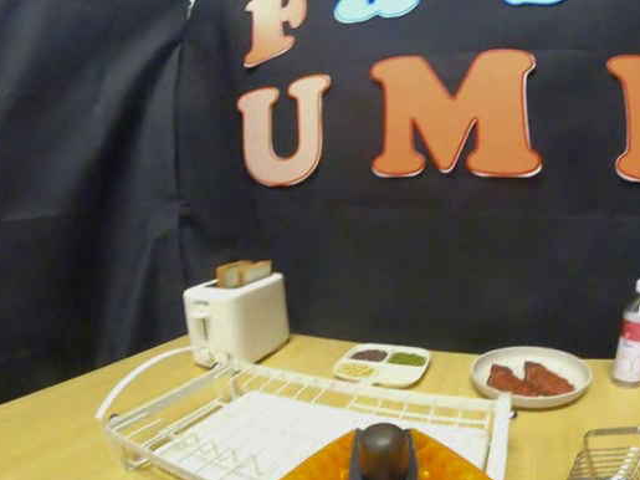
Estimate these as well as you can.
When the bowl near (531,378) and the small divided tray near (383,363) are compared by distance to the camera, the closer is the bowl.
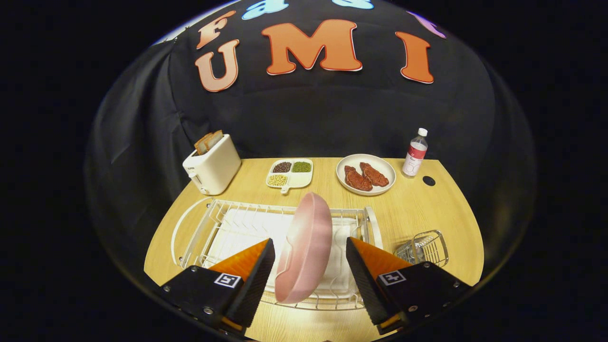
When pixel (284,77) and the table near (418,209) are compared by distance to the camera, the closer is the table near (418,209).
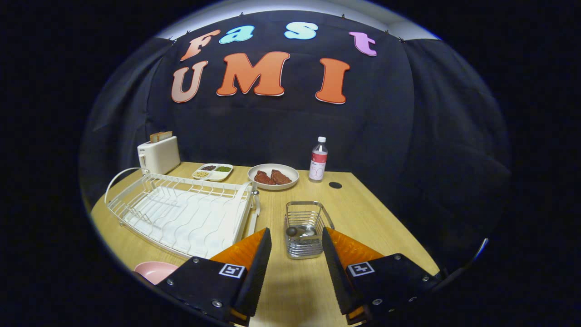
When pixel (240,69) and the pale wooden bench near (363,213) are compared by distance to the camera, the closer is the pale wooden bench near (363,213).
